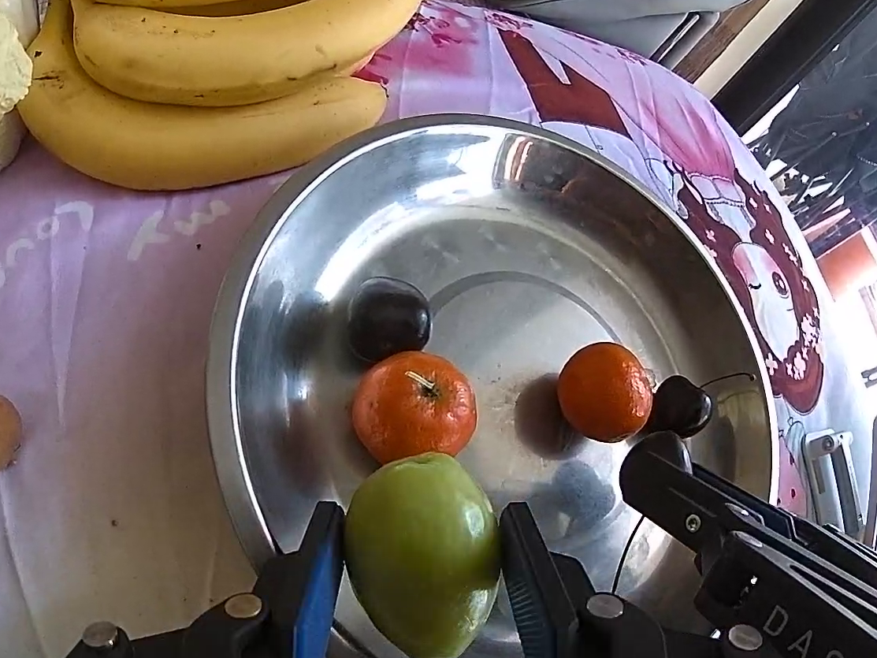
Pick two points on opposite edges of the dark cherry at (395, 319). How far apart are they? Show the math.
Actual size ~ 2.7 cm
Endpoints: (347, 319), (431, 319)
Size in the image = 431 - 347 = 84 px
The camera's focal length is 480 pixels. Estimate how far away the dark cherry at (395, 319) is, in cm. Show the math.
Depth = focal length * actual size / size in the image = 480 * 2.7 / 84 = 15.4 cm
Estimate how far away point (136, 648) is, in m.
0.068
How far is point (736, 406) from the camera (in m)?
0.196
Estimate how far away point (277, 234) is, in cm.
13.8
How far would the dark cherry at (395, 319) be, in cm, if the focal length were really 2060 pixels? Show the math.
Depth = focal length * actual size / size in the image = 2060 * 2.7 / 84 = 66.2 cm
